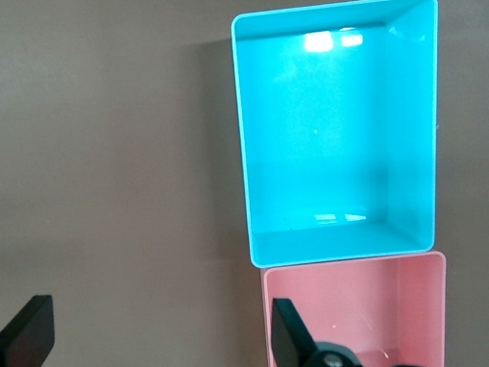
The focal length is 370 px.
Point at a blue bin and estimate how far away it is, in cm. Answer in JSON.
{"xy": [336, 78], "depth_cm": 54.5}
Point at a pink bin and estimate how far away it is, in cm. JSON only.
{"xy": [378, 305], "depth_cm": 60.9}
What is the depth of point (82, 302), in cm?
61.5
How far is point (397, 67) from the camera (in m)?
0.518
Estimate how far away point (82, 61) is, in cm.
54.7
